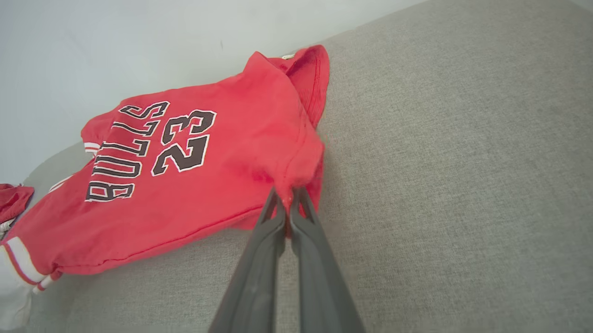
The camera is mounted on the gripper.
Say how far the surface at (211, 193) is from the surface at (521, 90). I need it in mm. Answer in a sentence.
distance from the surface at (211, 193) to the surface at (521, 90) is roughly 284 mm
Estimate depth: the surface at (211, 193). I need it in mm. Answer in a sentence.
The distance from the camera to the surface at (211, 193) is 205 mm.
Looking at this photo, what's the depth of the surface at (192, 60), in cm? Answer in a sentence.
The surface at (192, 60) has a depth from the camera of 48.4 cm.
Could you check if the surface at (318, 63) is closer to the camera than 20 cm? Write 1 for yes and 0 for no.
0
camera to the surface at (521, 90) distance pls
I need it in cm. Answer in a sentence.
In camera coordinates, the surface at (521, 90) has a depth of 18.6 cm.
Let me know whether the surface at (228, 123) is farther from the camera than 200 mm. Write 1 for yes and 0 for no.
1
